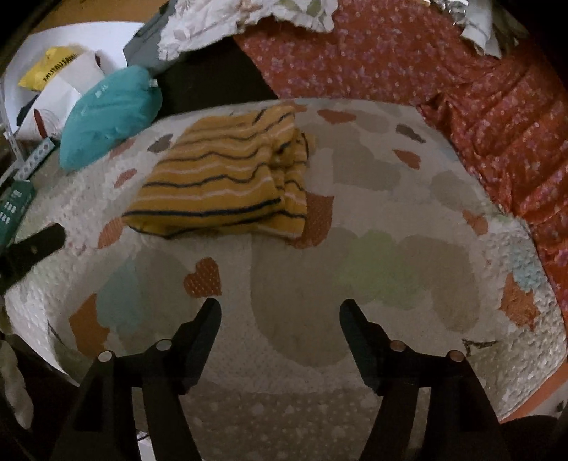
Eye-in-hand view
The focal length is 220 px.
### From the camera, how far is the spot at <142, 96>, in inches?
16.0 inches

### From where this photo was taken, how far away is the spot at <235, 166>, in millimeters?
231 millimeters

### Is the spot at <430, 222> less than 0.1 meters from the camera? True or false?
false

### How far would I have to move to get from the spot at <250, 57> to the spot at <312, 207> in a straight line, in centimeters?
49.2 centimeters

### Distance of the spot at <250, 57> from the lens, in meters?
0.422 meters

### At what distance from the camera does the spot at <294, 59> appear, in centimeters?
42.2 centimeters

